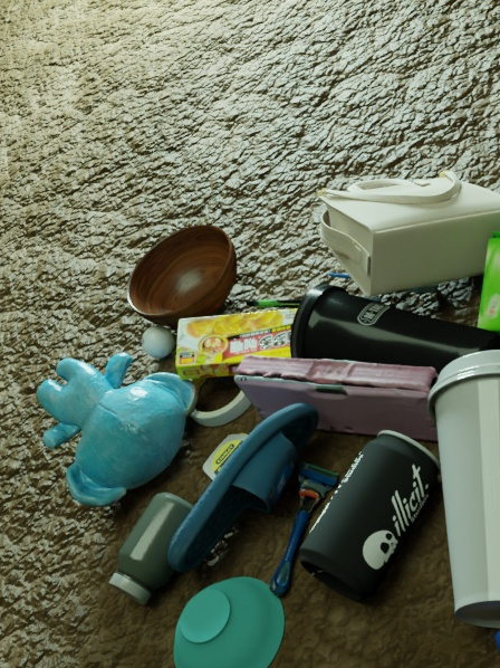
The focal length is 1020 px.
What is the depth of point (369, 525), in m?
0.917
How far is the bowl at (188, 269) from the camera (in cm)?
127.2
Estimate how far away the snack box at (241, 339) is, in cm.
117.0
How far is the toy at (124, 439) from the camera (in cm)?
116.2
